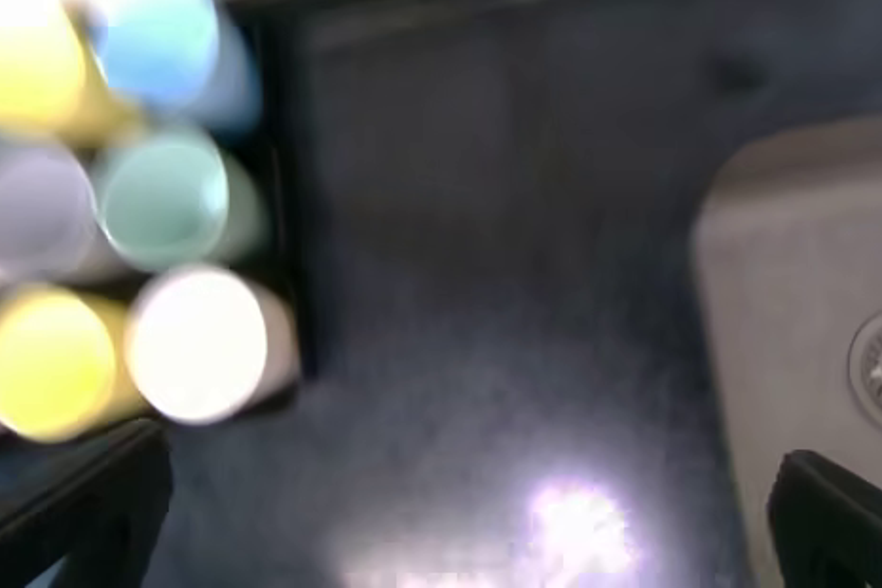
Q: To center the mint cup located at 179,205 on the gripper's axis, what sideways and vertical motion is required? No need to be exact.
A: To line the gripper up with the mint cup located at 179,205 in its own frame, it should move 16 centimetres left and 6 centimetres down.
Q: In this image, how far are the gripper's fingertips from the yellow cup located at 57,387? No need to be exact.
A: Measured from the fingertips, the yellow cup located at 57,387 is 32 centimetres away.
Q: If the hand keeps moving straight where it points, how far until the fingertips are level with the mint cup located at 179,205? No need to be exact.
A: Depth-wise, along the approach, the mint cup located at 179,205 lies in front of the fingers by 24 centimetres.
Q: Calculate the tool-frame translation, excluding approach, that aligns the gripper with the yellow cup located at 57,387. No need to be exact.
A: In the gripper frame, pointing the fingers straight at the yellow cup located at 57,387 calls for a shift of 22 centimetres left and 14 centimetres down.
